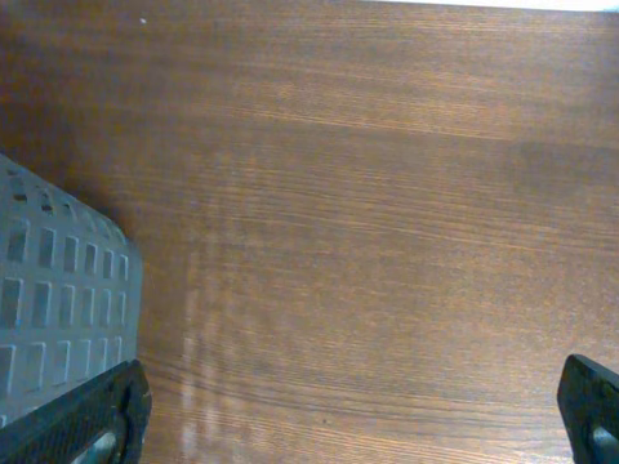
| the grey slotted basket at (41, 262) left-right offset from the fingertips | left by 197 mm |
| forward end effector travel left to the grey slotted basket | 153 mm |
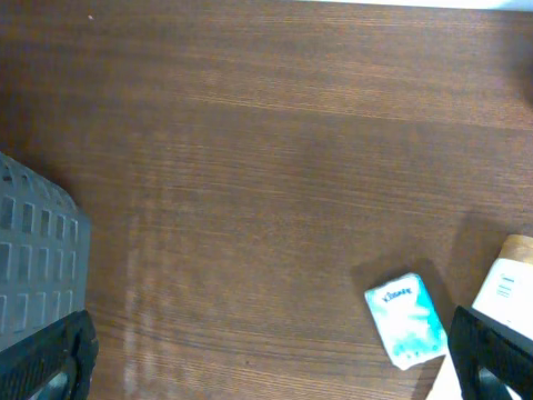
| the grey slotted basket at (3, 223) left-right offset from the fingertips | left by 197 mm |
| forward end effector travel left to the grey slotted basket | 154 mm |
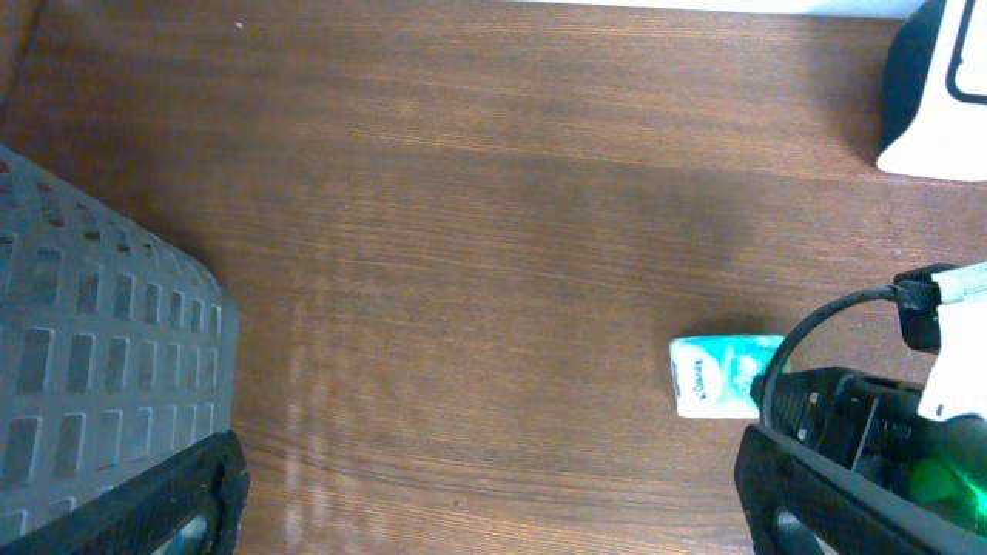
| the grey slotted basket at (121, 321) left-right offset from the fingertips | left by 197 mm |
| forward end effector travel left to the grey slotted basket | 154 mm |
